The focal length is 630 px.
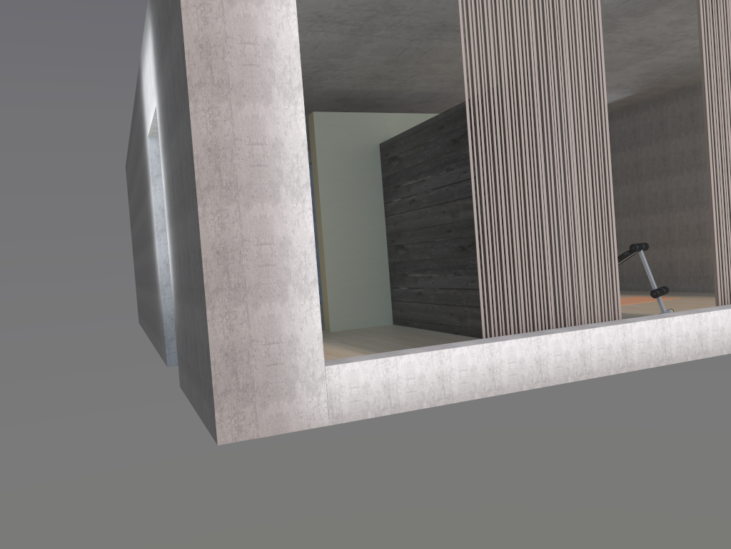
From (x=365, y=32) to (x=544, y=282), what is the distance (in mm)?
2834

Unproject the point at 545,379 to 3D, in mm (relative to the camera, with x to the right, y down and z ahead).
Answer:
(1087, 635, 3818)

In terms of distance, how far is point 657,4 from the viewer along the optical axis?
5.39m

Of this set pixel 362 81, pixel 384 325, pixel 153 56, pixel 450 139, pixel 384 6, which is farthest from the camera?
pixel 384 325

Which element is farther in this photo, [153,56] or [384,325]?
[384,325]

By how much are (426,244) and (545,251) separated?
2577mm

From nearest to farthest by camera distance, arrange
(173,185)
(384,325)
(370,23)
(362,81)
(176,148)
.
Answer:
(176,148) < (173,185) < (370,23) < (362,81) < (384,325)

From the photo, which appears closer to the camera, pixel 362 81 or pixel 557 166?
pixel 557 166

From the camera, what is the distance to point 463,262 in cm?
594

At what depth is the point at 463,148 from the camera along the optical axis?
5.77 m

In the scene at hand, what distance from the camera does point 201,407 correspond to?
11.7 ft

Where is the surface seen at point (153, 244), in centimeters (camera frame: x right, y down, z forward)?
(-206, -29, 615)

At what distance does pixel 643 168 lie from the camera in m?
9.28

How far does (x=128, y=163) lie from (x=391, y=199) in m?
4.97

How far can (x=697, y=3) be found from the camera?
464 cm

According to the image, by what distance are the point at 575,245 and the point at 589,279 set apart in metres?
0.24

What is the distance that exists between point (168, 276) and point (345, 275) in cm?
219

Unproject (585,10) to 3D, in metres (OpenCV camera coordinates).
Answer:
(1.46, -1.76, 4.21)

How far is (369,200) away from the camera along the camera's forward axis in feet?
24.4

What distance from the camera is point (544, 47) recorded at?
13.4 feet

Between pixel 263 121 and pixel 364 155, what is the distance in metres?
4.32

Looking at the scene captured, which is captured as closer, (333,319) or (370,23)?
(370,23)

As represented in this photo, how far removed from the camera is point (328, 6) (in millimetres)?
4898
